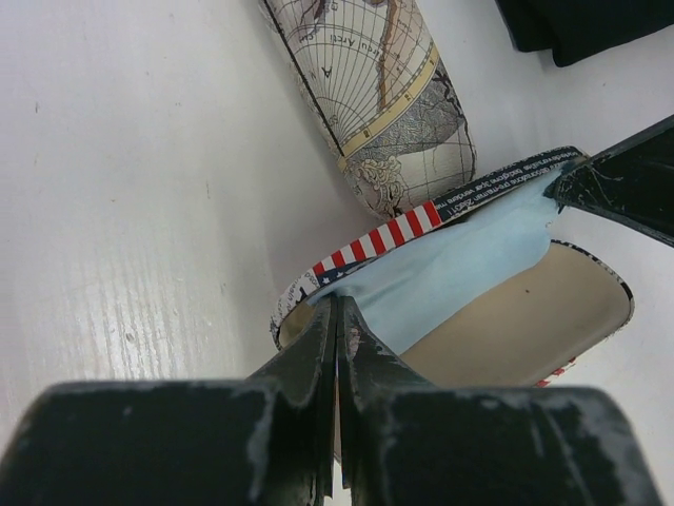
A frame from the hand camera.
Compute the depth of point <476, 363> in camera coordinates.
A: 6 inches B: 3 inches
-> A
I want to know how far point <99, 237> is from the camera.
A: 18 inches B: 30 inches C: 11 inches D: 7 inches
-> D
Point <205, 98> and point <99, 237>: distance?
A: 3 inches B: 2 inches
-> A
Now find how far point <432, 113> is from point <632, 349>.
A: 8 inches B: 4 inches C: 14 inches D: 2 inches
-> A
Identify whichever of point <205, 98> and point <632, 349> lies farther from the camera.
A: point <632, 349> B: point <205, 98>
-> A
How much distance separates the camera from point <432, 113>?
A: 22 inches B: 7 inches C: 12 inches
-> B
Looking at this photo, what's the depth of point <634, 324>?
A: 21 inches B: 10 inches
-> B
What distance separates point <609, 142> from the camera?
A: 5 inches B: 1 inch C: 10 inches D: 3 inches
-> C
